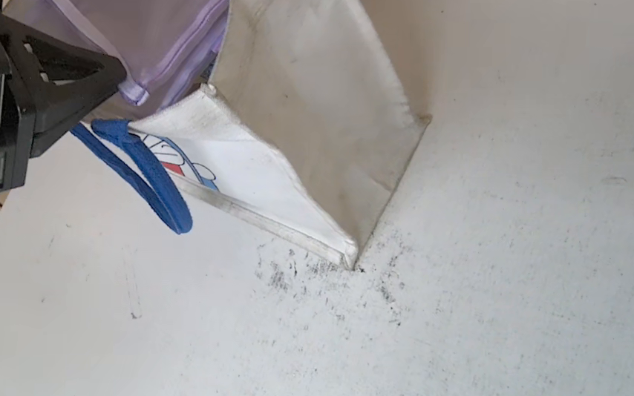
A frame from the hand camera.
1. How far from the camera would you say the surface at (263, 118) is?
Depth: 340 millimetres.
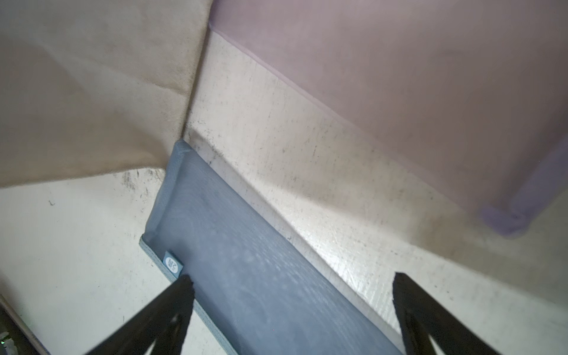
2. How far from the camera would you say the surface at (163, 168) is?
Depth: 175 millimetres.
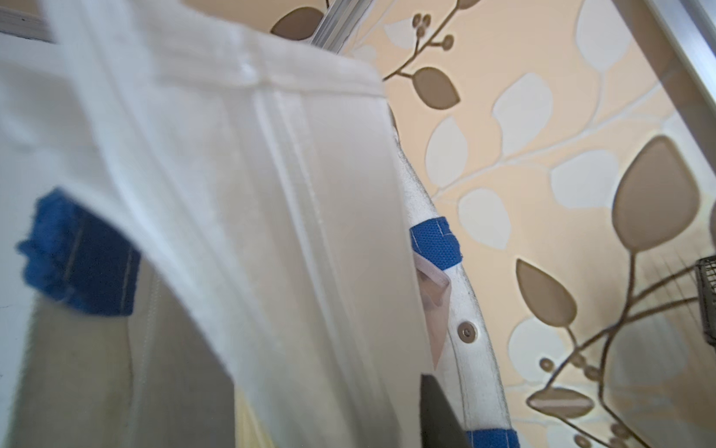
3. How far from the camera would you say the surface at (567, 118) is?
Depth: 290 millimetres.
